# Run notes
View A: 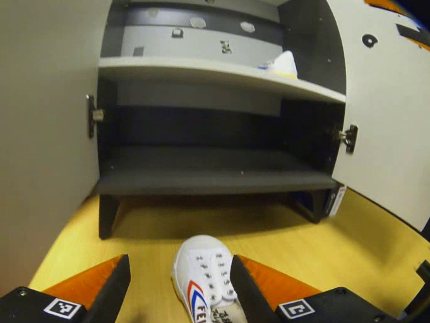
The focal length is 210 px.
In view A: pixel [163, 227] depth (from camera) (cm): 35
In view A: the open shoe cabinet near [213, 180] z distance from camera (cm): 31
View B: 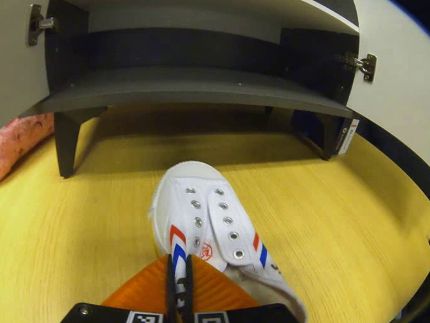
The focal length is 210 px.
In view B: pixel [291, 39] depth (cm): 40
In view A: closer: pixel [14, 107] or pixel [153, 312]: pixel [14, 107]
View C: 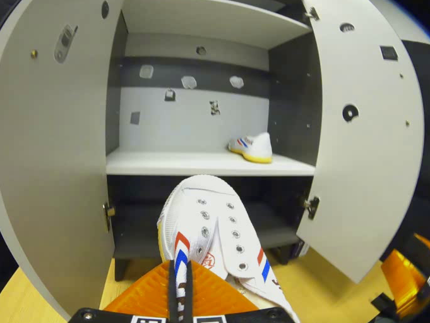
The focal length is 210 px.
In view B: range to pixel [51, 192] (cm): 19
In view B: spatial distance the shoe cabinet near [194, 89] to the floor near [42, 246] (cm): 25
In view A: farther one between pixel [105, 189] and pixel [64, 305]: pixel [105, 189]
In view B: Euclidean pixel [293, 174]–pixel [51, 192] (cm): 36
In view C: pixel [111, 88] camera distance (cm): 38
